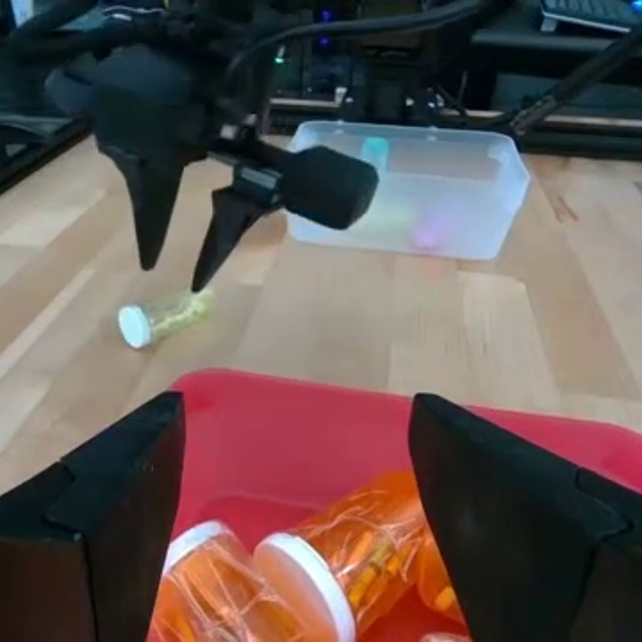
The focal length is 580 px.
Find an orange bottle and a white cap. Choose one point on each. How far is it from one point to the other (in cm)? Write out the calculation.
Orange bottle: at (218, 605), depth: about 18.0 cm
White cap: at (289, 562), depth: about 18.7 cm
Difference in the image plane: about 2.5 cm
Depth difference = 18.7 - 18.0 = 0.7 cm
Straight-line distance = sqrt(difference in the image plane^2 + depth difference^2) = sqrt(2.5^2 + 0.7^2) = 2.6 cm
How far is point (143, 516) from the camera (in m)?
0.081
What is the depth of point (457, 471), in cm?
8.4
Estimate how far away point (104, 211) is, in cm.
53.1
